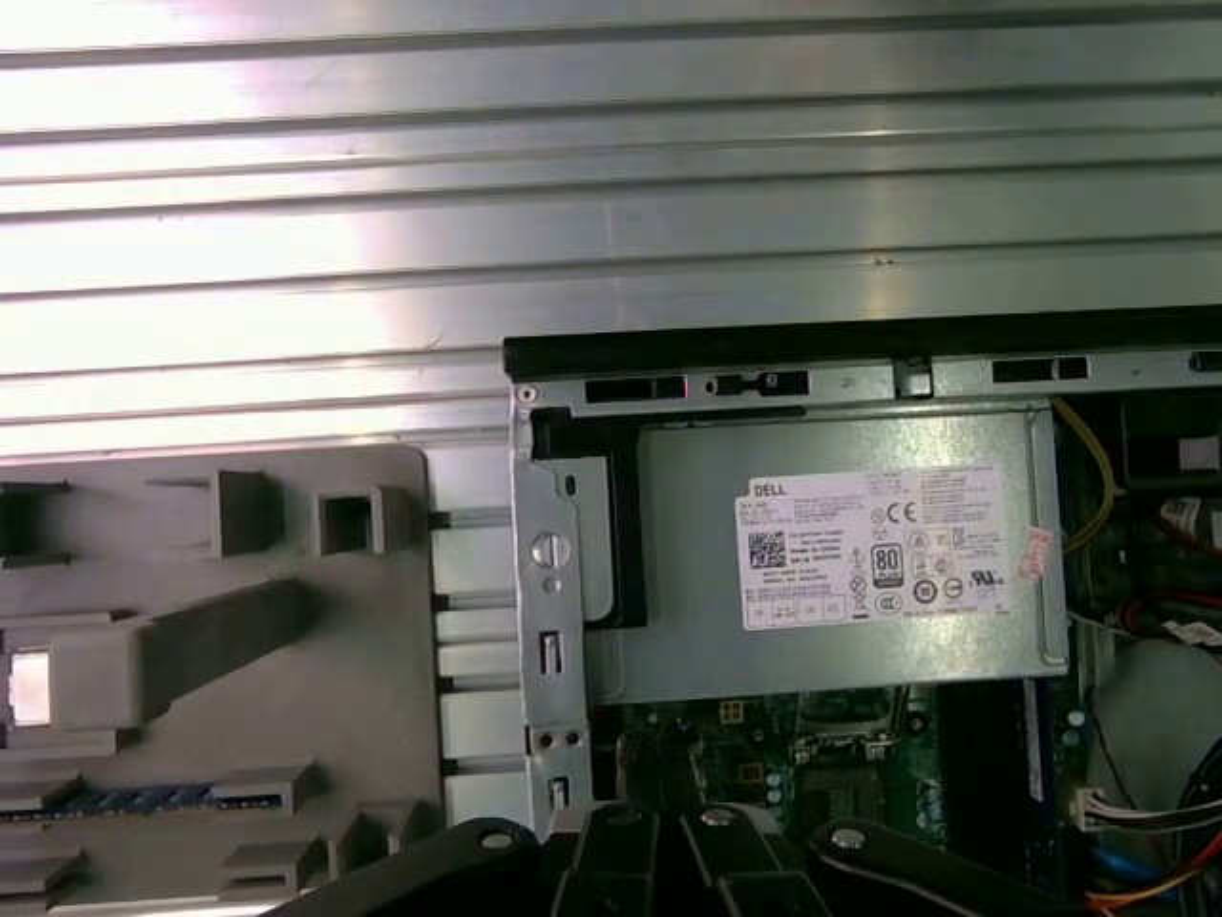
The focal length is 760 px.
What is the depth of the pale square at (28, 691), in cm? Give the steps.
Physical size ≈ 3.3 cm
Endpoints: (27, 652), (30, 725)
Apparent size = √((30 - 27)² + (725 - 652)²) = 73 px
Depth = focal length · physical size / apparent size = 760 · 3.3 / 73 = 34.4 cm
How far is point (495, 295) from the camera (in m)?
0.374
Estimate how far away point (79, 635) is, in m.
0.223
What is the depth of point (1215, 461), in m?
0.219
